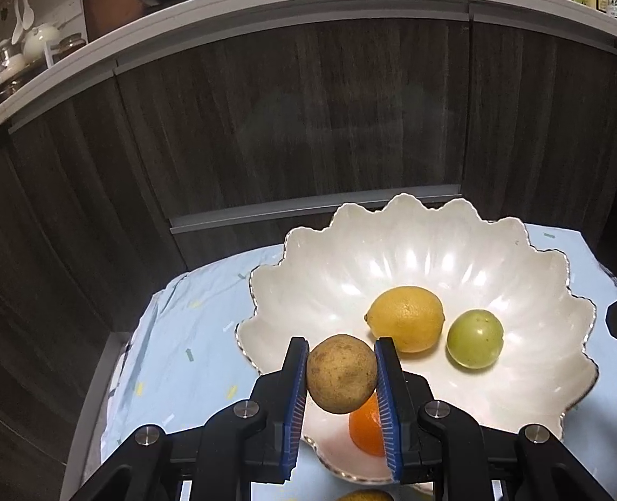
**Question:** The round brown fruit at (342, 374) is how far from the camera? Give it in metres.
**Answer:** 0.100

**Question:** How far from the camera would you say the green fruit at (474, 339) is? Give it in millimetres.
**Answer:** 226

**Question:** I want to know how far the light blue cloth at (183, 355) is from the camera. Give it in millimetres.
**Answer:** 303

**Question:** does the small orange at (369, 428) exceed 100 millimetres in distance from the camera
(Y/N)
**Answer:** Y.

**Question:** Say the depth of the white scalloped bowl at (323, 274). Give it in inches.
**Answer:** 12.8

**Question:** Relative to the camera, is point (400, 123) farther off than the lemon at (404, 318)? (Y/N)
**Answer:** Y.

